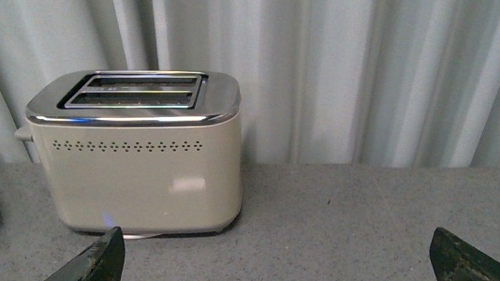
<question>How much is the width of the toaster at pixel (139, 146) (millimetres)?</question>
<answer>236 millimetres.</answer>
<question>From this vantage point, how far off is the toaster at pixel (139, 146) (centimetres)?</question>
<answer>41.5 centimetres.</answer>
